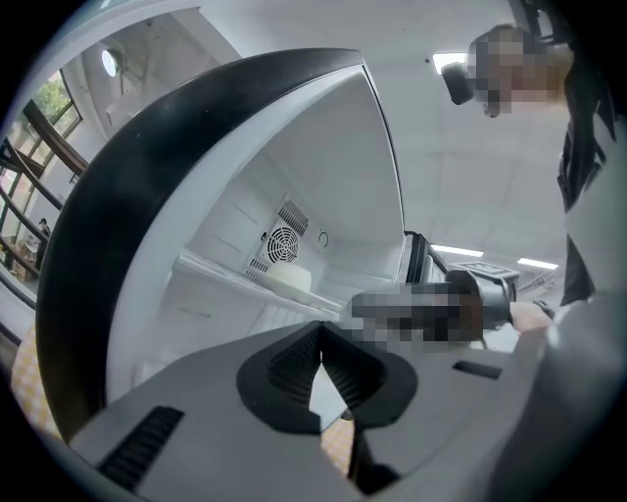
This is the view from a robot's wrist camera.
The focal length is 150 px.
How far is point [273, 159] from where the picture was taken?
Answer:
25.6 cm
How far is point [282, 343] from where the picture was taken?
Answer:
7.2 cm
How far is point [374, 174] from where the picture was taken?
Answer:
22.3 cm
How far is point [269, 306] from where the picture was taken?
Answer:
30.8 cm
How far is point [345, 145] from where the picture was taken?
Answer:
19.4 cm
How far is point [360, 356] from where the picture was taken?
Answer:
6.7 cm
